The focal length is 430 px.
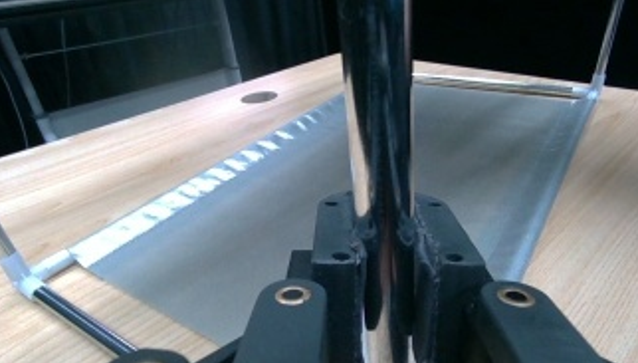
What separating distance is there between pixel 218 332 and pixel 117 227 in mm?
153

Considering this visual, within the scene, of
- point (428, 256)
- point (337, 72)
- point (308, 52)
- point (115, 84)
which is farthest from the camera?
point (308, 52)

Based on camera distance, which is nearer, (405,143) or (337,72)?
(405,143)

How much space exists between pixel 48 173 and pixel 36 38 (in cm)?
138.1

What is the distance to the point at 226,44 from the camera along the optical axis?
183.3cm

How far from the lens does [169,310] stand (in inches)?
9.66

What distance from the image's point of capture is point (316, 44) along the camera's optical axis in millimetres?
2431

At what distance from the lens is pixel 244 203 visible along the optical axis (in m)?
0.344

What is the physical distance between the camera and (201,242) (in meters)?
0.302

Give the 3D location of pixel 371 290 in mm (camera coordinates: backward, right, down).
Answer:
(-85, 11, 22)

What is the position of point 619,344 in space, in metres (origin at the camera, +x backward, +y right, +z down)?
(-0.191, 0.141, 0.076)

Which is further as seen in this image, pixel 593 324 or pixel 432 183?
pixel 432 183

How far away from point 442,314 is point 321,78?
60.6 cm

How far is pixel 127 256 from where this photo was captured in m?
0.296

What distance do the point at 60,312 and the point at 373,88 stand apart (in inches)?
10.03

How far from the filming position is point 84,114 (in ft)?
5.216

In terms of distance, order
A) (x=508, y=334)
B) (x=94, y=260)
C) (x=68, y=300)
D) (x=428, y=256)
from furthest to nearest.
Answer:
(x=94, y=260), (x=68, y=300), (x=428, y=256), (x=508, y=334)

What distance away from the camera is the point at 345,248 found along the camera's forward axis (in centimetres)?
8.1

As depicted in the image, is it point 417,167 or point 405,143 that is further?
point 417,167

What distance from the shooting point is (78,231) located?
0.334m

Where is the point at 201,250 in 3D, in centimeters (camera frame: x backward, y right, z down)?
(-29.3, -8.0, 4.7)

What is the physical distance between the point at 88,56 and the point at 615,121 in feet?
5.761

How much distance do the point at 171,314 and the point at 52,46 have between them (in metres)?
1.690
